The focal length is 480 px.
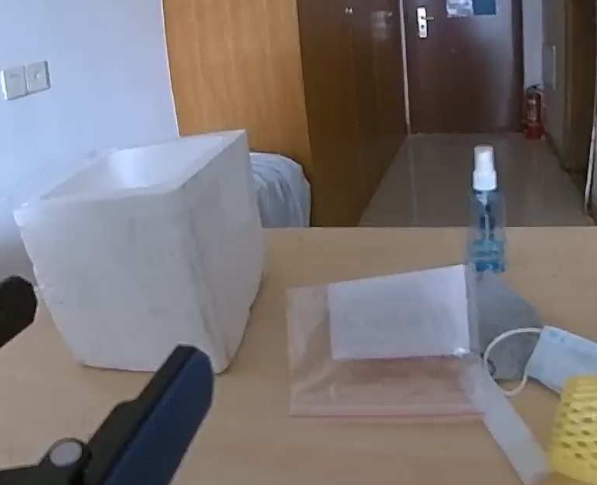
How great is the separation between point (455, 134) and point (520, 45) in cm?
97.0

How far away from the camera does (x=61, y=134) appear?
132.9 cm

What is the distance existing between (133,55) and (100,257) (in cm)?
151.0

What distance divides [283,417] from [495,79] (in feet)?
12.913

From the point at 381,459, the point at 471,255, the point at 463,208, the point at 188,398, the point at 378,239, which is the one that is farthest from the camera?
the point at 463,208

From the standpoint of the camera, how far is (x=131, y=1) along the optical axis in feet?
5.024

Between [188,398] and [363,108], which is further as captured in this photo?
[363,108]

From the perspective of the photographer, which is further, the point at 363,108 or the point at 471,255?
the point at 363,108

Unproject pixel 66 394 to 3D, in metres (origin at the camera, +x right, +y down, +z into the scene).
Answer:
(-0.217, 0.135, 0.376)

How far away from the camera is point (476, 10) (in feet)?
11.097

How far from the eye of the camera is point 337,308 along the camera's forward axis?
0.329 metres

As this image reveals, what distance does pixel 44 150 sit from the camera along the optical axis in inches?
50.01

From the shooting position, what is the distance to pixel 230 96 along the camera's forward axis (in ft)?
5.844

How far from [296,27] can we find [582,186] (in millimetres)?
1958

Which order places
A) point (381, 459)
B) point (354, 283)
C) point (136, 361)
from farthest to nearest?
1. point (136, 361)
2. point (354, 283)
3. point (381, 459)

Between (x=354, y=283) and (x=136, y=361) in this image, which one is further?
(x=136, y=361)

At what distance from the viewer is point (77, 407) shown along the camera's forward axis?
36.0cm

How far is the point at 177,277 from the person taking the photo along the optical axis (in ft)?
1.109

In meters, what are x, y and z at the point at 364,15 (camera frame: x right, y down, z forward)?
(0.330, -1.282, 2.450)

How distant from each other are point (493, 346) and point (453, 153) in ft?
10.826

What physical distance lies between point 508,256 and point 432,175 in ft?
8.576

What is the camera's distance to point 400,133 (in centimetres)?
359.1

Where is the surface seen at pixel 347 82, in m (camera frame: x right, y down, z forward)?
(0.220, -0.773, 2.192)
